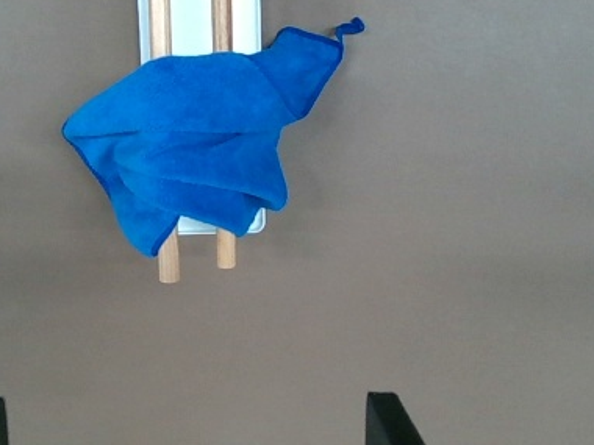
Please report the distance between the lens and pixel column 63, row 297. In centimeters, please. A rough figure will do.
Somewhere near 56 centimeters.
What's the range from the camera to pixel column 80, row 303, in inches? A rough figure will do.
Maybe 22 inches.
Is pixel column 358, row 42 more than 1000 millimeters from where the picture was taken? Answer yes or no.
No.
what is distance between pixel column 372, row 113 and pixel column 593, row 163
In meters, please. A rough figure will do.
0.20 meters
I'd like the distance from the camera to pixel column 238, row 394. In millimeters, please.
600 millimeters or so.
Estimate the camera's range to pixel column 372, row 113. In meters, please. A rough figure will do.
About 0.54 meters.
